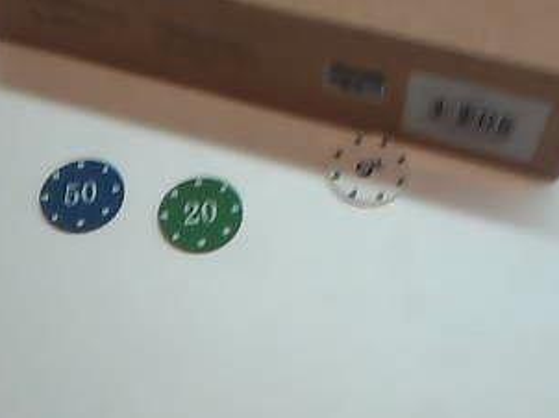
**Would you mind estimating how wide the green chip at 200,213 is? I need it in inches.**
1.5 inches

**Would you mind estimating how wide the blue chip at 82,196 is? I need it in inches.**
1.5 inches

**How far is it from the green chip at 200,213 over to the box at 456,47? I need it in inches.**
5.2 inches

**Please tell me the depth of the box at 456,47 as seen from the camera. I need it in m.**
0.338 meters

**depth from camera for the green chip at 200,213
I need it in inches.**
14.9 inches

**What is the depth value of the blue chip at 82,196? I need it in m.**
0.386 meters

